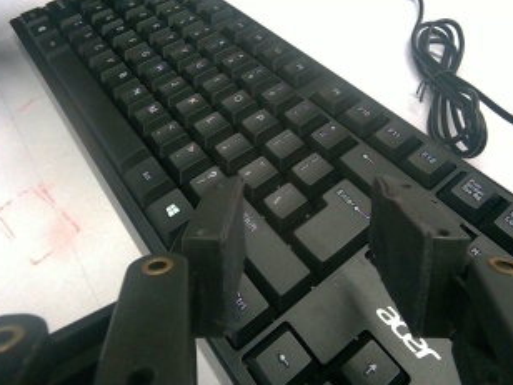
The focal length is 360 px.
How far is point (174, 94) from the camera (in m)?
0.192
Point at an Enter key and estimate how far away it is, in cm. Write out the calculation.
Pixel: (332, 237)
Edges: (319, 212), (355, 249)
Size in the image = sqrt((355 - 319)**2 + (249 - 212)**2) = 52 px
True size ~ 2.0 cm
Depth = focal length * true size / size in the image = 360 * 2.0 / 52 = 13.8 cm
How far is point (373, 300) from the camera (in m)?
0.125
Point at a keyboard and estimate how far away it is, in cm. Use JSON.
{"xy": [199, 102], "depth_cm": 18.6}
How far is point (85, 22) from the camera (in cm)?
24.4
